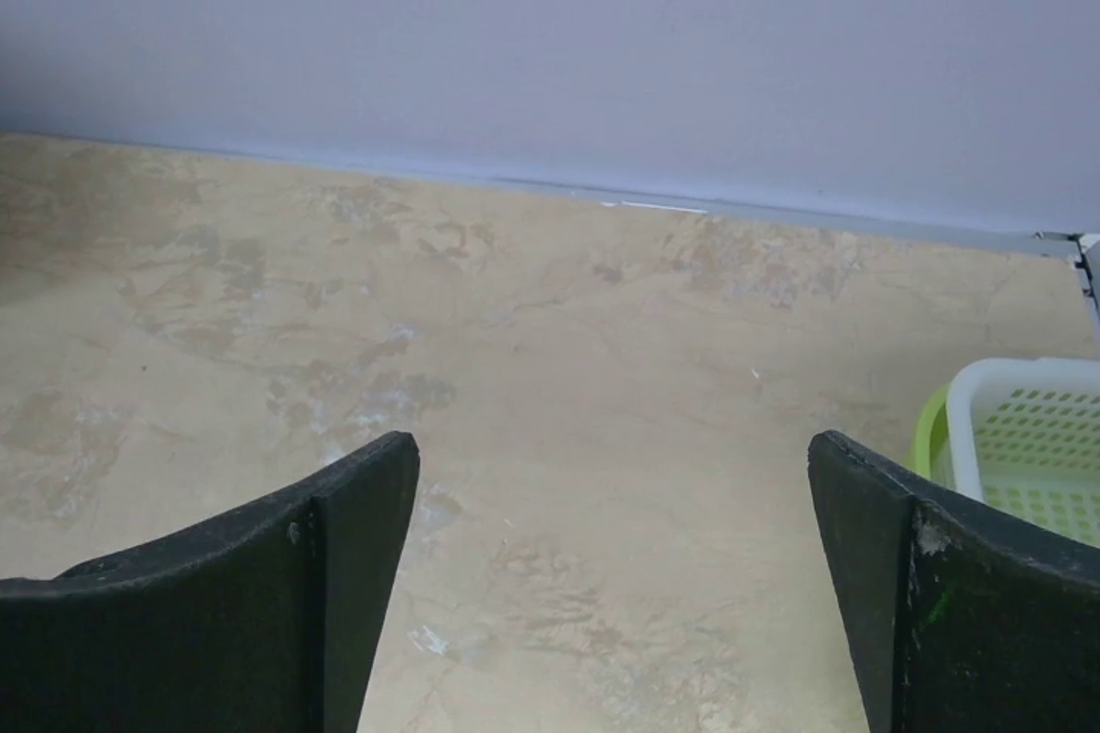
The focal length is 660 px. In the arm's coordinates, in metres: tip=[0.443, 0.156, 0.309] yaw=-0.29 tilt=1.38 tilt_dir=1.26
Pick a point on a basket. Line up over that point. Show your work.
Basket: at (1094, 446)
Spot straight below the gripper: (578, 620)
Gap right in the picture: about 0.333 m
Gap up in the picture: about 0.100 m
Picture right, in the arm's axes = (cos(yaw), sin(yaw)) = (cos(-0.29), sin(-0.29)) = (0.958, -0.286)
Picture up, in the arm's axes = (-sin(yaw), cos(yaw)) = (0.286, 0.958)
Move = gap right * picture right + gap up * picture up = 0.333 * (0.958, -0.286) + 0.100 * (0.286, 0.958) = (0.348, 0.001) m
Target = tip + move = (0.443, 0.156) + (0.348, 0.001) = (0.791, 0.157) m
Length of the move = sqrt(0.348^2 + 0.001^2) = 0.348 m
Lined up before the move (within 0.02 m)? 0.348 >= 0.02, so no
